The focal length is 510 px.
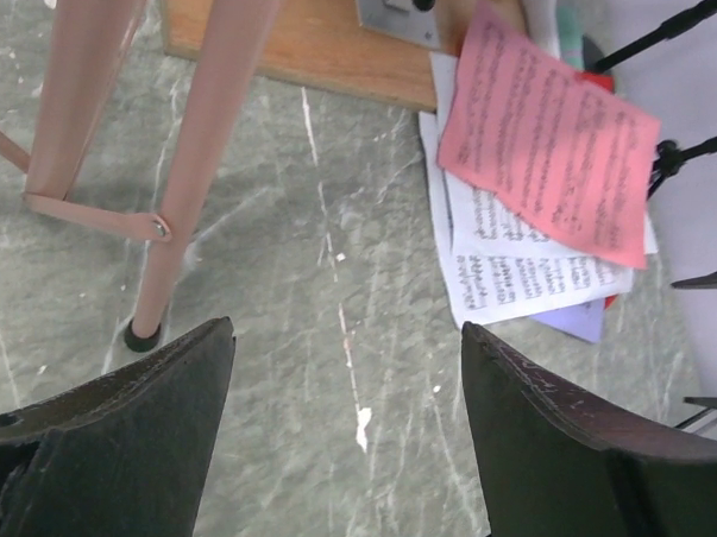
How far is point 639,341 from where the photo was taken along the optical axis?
0.658m

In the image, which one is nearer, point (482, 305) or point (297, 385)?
point (297, 385)

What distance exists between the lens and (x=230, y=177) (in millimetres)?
373

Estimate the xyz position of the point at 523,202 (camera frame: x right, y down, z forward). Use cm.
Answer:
(17.8, -7.1, 54.9)

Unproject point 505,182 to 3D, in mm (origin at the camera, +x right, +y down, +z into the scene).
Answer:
(154, -90, 534)

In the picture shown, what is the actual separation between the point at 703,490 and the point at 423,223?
0.435 m

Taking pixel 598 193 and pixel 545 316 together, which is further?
pixel 598 193

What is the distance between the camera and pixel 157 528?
97 mm

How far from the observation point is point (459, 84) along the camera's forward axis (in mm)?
517

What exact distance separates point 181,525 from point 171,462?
0.017 metres

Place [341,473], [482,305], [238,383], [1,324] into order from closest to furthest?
[1,324] < [238,383] < [341,473] < [482,305]

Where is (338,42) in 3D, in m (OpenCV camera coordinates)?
(-0.017, -0.196, 0.443)

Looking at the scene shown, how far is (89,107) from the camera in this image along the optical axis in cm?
18.6

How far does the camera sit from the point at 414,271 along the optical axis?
17.97 inches

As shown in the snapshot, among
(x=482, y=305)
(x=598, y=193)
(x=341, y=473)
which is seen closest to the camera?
(x=341, y=473)

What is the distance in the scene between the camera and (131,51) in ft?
1.147

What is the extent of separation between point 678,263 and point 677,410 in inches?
9.66

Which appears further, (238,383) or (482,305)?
(482,305)

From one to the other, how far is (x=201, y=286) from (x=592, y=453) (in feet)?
1.023

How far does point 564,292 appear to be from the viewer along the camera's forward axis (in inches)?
22.34

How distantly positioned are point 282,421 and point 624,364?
468 millimetres

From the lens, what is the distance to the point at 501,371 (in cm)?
10.3

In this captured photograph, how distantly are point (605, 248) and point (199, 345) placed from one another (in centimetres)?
56.9
